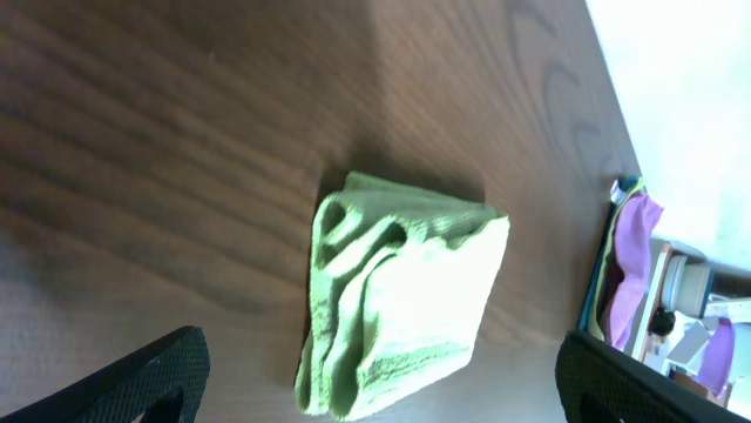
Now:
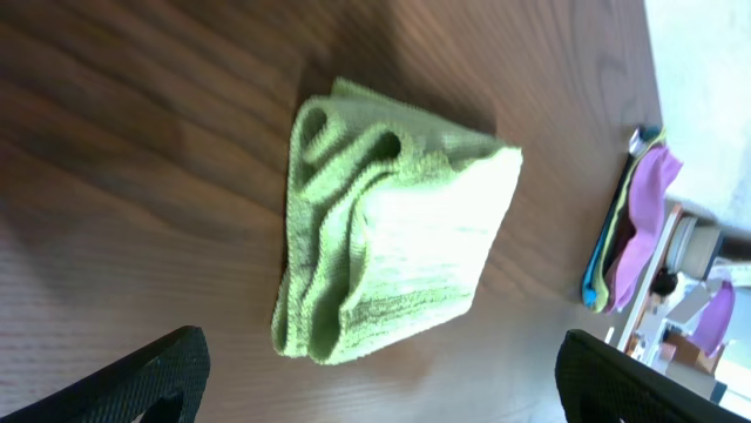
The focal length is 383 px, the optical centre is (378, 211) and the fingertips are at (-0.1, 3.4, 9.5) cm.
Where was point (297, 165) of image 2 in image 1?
[318, 245]
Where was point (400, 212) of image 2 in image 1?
[405, 281]
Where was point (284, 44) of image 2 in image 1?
[309, 150]
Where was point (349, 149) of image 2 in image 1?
[364, 236]
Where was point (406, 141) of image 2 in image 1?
[410, 231]
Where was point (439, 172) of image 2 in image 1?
[438, 251]
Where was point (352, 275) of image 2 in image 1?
[366, 339]
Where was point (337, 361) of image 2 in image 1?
[355, 418]
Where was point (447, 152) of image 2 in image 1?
[444, 232]
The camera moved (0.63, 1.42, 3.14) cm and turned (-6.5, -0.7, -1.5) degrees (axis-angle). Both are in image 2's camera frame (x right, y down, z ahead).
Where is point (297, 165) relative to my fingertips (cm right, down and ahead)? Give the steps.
In image 1: (318, 245)
Lens distortion: small
With the camera's turn undone = (318, 245) rotated by (6.5, 0.7, 1.5) degrees = (323, 200)
Parallax in y = 200 - 165 = 35 px
Pixels from centre = 200 - 211 = -11 px
Depth = (focal length * move down - pixels from centre * move ahead) / parallax = (383 * 1.42 - (-11) * 3.14) / 35 = (543.86 - (-34.54)) / 35 = 578.4 / 35 = 16.5 cm
Right of the camera = (x - centre x) * depth / focal length = (297 - 378) * 16.5 / 383 = -3.5 cm
Down from the camera = (y - centre y) * depth / focal length = (165 - 211) * 16.5 / 383 = -2.0 cm
Offset = (right, down, depth) - fingertips = (-3.5, -2.0, 16.5) - (-0.1, 3.4, 9.5) = (-3.4, -5.4, 7.0) cm
Is that point where the fingertips would close? no
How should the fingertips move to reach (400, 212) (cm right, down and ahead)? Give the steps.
In image 1: (405, 281)
Lens distortion: small
With the camera's turn undone = (405, 281) rotated by (6.5, 0.7, 1.5) degrees = (408, 238)
Parallax in y = 238 - 212 = 26 px
Pixels from centre = 238 - 211 = 27 px
Depth = (focal length * move down - pixels from centre * move ahead) / parallax = (383 * 1.42 - 27 * 3.14) / 26 = (543.86 - 84.78) / 26 = 459.08 / 26 = 17.7 cm
Right of the camera = (x - centre x) * depth / focal length = (400 - 378) * 17.7 / 383 = 1.0 cm
Down from the camera = (y - centre y) * depth / focal length = (212 - 211) * 17.7 / 383 = 0.0 cm
Offset = (right, down, depth) - fingertips = (1.0, 0.0, 17.7) - (-0.1, 3.4, 9.5) = (1.1, -3.4, 8.2) cm
Is that point where the fingertips would close? no
